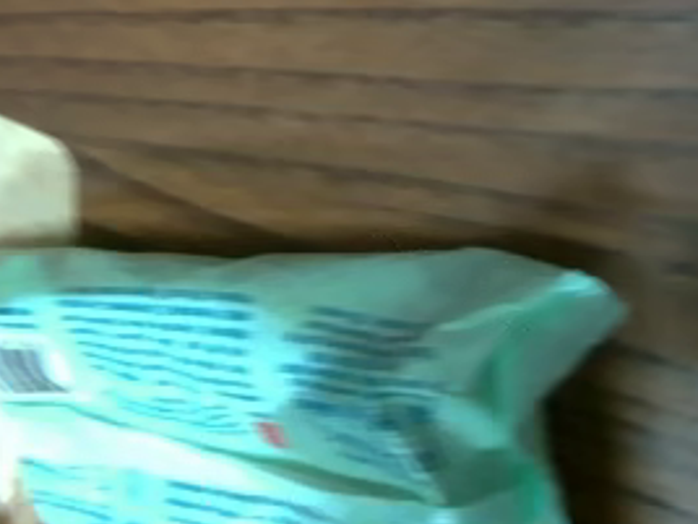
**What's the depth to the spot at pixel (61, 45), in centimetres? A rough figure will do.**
15 cm

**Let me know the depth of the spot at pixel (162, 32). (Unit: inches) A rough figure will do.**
5 in

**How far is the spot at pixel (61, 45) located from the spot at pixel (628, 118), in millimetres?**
100 mm

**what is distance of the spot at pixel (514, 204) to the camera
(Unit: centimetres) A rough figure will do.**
12 cm

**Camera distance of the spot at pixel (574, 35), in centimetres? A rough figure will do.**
10 cm

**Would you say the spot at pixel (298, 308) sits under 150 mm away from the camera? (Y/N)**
Y

